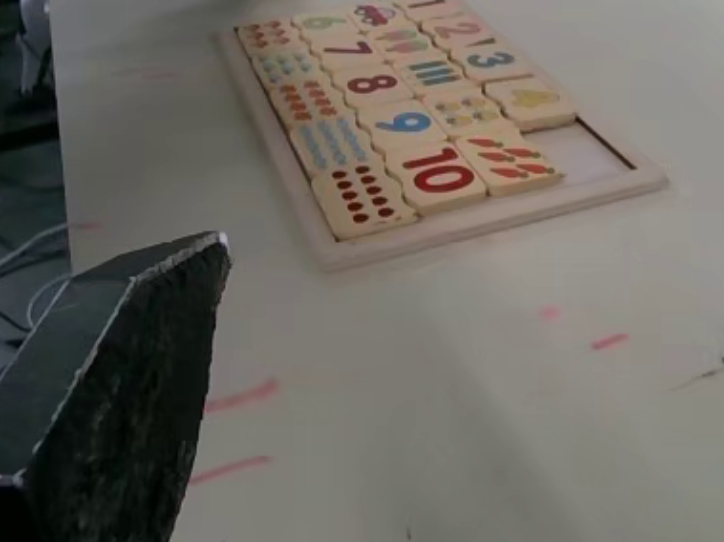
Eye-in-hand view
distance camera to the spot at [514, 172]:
0.26m
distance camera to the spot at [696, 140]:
0.28m
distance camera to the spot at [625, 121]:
0.29m
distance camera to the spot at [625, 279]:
0.22m
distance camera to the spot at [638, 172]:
0.26m
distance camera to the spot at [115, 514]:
0.07m
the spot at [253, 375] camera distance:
0.20m
